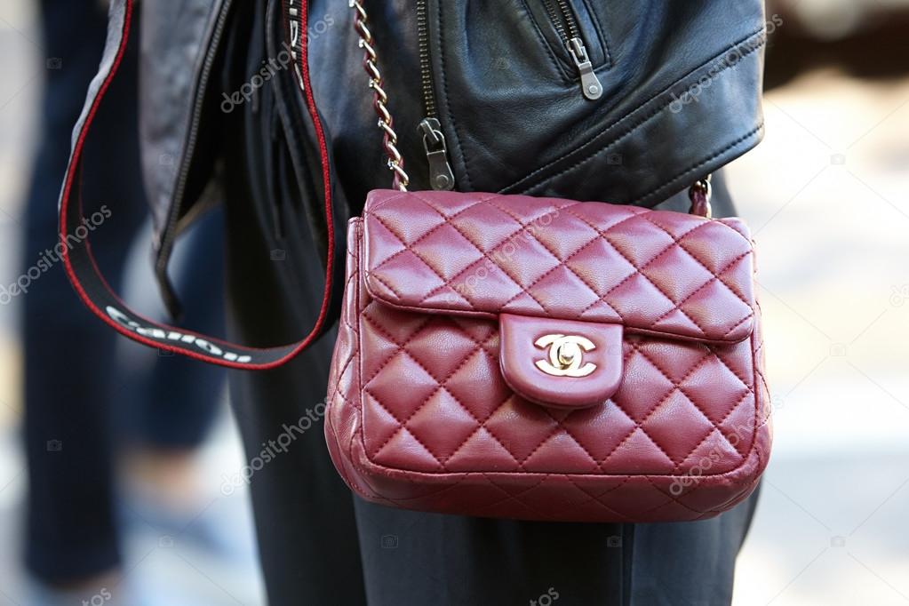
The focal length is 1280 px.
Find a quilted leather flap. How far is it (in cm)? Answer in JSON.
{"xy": [561, 260], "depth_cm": 56.8}
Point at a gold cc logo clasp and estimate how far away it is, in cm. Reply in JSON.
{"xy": [565, 355], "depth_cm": 55.0}
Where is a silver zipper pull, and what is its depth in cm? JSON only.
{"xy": [436, 155], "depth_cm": 60.4}
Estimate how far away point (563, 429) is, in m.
0.55
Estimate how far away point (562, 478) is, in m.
0.55
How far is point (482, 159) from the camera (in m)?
0.60
